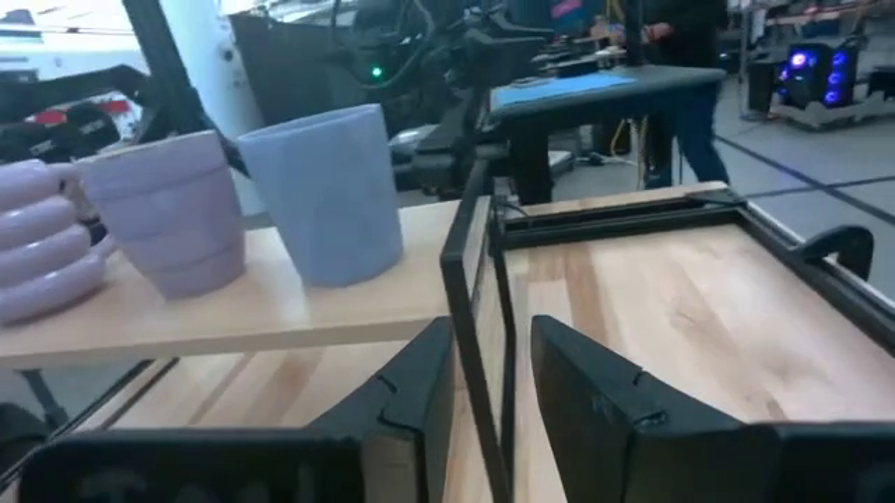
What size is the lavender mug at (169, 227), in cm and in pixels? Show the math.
True size ≈ 10.4 cm
Edges: (148, 145), (188, 296)
Apparent size = √((188 − 148)² + (296 − 145)²) = 156 px
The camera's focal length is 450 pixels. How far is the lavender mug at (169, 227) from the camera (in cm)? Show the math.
Depth = focal length × true size ÷ apparent size = 450 × 10.4 ÷ 156 = 30.0 cm
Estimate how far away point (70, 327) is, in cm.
31.2
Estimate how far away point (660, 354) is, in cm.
38.9
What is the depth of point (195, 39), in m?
3.35
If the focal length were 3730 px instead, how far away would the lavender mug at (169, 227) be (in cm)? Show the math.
Depth = focal length × true size ÷ apparent size = 3730 × 10.4 ÷ 156 = 248.7 cm
